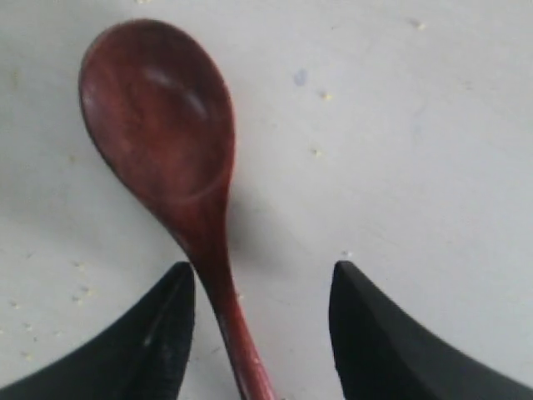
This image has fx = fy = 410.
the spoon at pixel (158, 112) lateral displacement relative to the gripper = 3 centimeters left
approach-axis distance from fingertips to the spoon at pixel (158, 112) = 1 centimeter
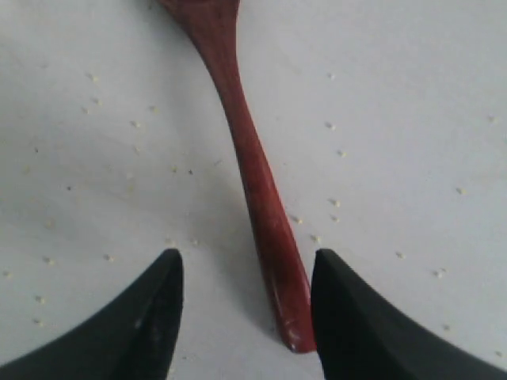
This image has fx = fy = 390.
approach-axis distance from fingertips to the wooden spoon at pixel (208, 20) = 6 centimeters
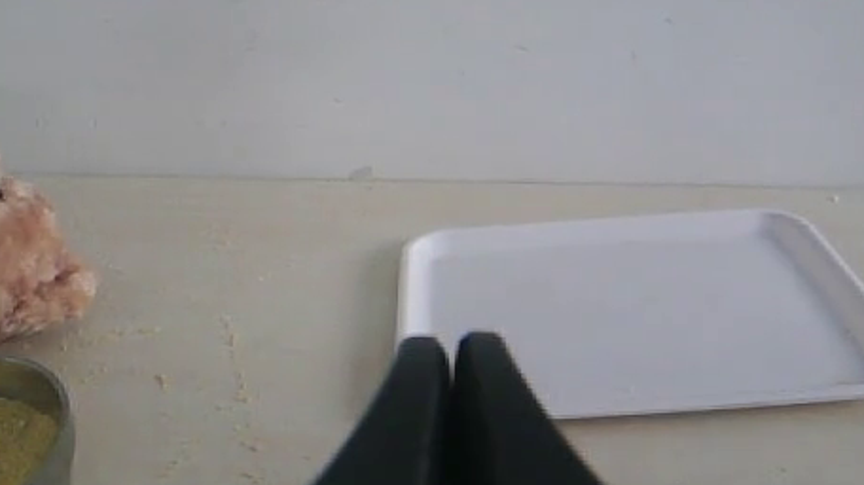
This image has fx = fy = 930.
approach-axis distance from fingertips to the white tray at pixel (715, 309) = 37 centimeters
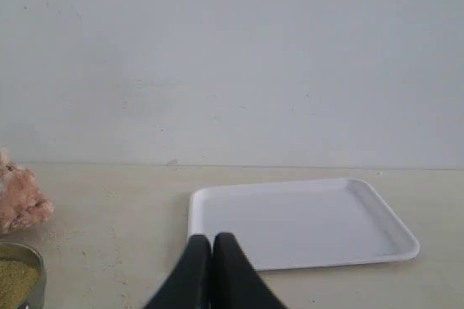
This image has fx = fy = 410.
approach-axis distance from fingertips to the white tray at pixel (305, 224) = 37 centimeters
